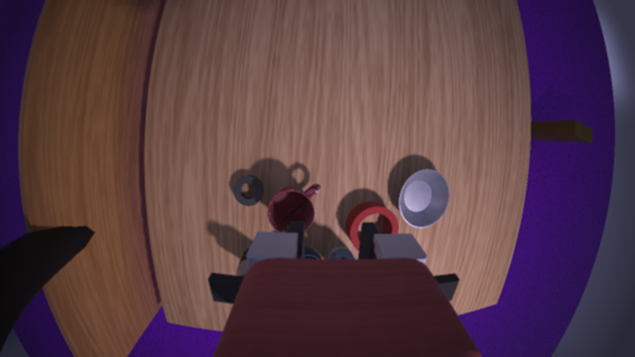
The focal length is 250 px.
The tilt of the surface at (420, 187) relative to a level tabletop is 0°.
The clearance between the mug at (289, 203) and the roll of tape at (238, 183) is 2 cm.
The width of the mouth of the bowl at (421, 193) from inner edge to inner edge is 13 cm.
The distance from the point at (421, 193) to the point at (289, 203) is 30 cm.
